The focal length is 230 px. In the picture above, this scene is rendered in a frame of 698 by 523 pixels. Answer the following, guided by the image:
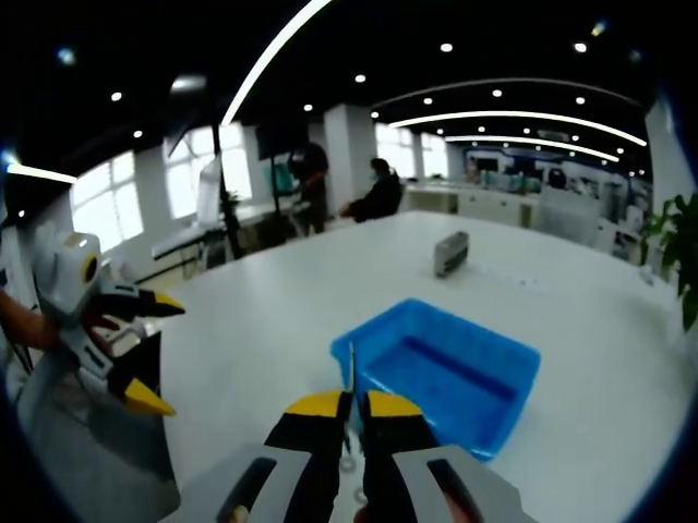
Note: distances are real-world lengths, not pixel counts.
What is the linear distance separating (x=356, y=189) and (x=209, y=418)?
3883 mm

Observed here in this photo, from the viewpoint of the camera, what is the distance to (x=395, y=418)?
0.247 feet

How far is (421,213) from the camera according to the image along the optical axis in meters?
1.080

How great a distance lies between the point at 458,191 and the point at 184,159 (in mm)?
4443

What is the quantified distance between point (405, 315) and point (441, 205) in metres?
3.357

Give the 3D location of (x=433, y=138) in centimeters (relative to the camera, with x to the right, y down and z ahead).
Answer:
(201.0, -343.1, 471.1)

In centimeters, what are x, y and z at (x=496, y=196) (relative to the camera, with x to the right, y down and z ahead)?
(148.1, -83.2, 192.9)

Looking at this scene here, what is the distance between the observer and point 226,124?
123.52 inches

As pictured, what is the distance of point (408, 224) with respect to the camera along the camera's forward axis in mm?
856

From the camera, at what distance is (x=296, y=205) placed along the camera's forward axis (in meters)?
2.101

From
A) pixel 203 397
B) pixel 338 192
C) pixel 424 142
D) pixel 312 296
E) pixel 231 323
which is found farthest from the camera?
pixel 424 142

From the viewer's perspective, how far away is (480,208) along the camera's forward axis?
2.114 m

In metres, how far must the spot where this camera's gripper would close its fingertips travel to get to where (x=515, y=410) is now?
0.117

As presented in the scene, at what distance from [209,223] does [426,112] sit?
15.609 ft

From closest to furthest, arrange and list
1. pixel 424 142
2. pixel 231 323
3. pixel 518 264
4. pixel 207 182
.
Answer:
pixel 231 323 < pixel 518 264 < pixel 207 182 < pixel 424 142

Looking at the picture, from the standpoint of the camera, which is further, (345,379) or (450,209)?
(450,209)

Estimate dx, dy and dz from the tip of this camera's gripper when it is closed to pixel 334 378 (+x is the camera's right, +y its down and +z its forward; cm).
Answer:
(-2.3, 4.8, 11.0)

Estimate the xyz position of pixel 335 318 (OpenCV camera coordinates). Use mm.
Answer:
(-25, 61, 344)

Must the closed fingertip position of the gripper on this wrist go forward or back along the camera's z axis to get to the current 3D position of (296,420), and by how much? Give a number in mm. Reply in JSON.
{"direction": "back", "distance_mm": 54}

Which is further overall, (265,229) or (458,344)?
(265,229)

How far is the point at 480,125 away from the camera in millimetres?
3712

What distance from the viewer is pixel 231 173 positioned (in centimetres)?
356.0

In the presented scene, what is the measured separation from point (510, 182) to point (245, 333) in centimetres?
479.3

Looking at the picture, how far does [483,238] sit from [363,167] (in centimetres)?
347.9

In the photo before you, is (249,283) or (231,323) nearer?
(231,323)

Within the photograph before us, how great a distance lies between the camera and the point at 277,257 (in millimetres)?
649

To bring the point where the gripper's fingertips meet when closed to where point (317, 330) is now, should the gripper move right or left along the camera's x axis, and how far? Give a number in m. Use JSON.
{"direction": "left", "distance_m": 0.052}
